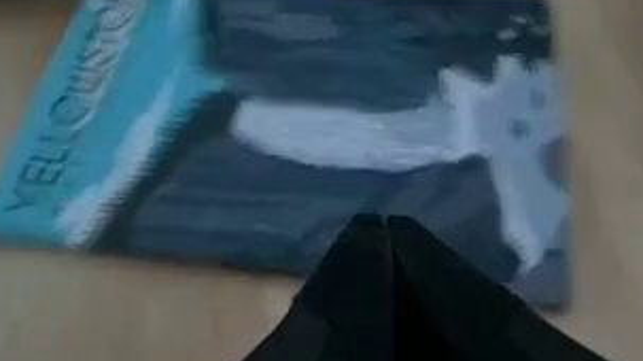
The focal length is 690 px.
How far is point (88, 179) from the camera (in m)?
0.27
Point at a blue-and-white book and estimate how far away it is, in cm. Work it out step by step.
Pixel: (264, 107)
Edge pixels: (37, 94), (564, 153)
Apparent span = sqrt((564 - 37)^2 + (153 - 94)^2) = 530 px
True span ≈ 21.6 cm
Depth = focal length * true span / apparent span = 690 * 21.6 / 530 = 28.1 cm
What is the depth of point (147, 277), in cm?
24.6
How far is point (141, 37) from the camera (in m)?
0.31
